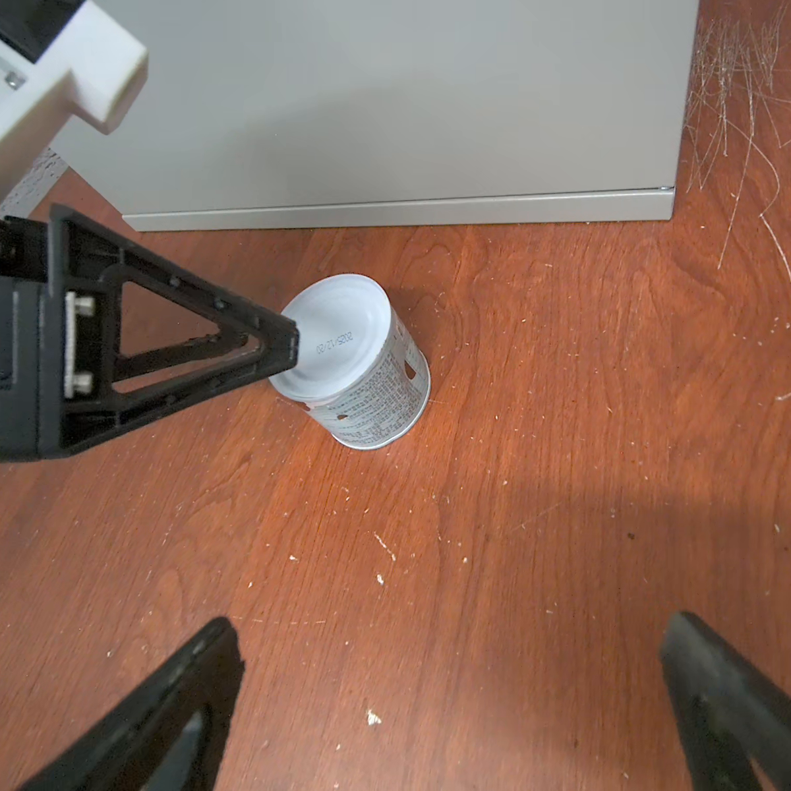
[request] Can you see if the white-topped can is left of the fingertips?
(A) No (B) Yes
[reply] (B)
[request] What forward advance puts the fingertips level with the white-topped can?
(A) 135 millimeters (B) 267 millimeters
[reply] (A)
